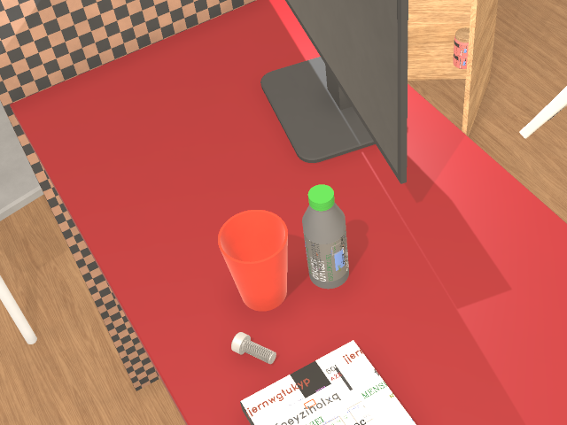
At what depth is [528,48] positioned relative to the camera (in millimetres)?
2779

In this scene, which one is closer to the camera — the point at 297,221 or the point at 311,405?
the point at 311,405

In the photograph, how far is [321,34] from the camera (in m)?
1.196

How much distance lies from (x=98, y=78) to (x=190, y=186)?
12.52 inches

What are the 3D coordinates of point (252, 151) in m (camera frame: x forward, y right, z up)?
(1.241, -0.045, 0.090)

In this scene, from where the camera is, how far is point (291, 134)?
1.244 meters

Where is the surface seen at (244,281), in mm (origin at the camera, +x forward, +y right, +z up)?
(993, -46, -81)

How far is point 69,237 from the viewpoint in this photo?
5.347 ft

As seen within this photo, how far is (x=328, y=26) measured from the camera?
114.5 cm

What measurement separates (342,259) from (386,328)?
3.91 inches

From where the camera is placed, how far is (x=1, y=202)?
6.227ft

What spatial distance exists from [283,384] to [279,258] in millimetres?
145

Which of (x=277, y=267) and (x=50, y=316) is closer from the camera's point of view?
(x=277, y=267)

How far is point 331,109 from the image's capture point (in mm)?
1271

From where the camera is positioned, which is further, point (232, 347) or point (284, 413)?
point (232, 347)

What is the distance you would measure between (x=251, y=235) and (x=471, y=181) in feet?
1.087

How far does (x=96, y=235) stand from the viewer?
1164mm
